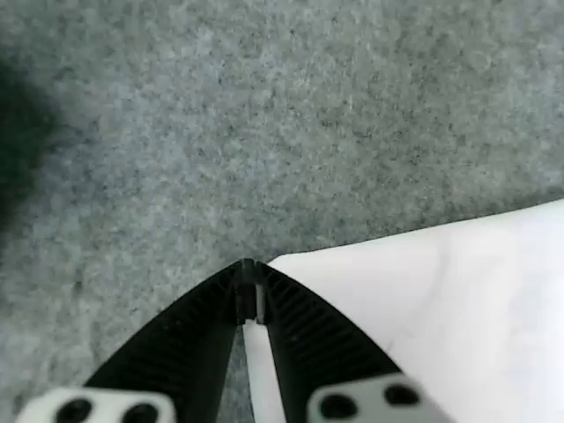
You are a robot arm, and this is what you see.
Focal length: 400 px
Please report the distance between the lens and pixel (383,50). I'd say 140 millimeters.
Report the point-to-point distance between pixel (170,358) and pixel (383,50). My estimate is 119 millimeters.
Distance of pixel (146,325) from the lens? Roughly 98 millimeters from the viewpoint.
